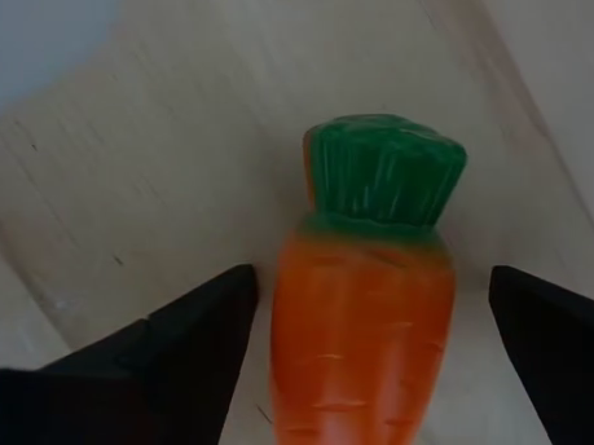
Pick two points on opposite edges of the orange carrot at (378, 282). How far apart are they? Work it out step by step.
True size ≈ 3.5 cm
Opposite edges: (278, 274), (454, 289)
Size in pixels = √((454 - 278)² + (289 - 274)²) = 177 px
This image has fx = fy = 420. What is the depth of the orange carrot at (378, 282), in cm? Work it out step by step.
Depth = focal length × true size / size in pixels = 420 × 3.5 / 177 = 8.3 cm
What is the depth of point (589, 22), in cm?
9.8
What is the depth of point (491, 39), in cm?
9.8
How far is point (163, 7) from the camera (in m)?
0.094
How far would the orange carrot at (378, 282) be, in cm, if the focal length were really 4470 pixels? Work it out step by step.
Depth = focal length × true size / size in pixels = 4470 × 3.5 / 177 = 88.4 cm
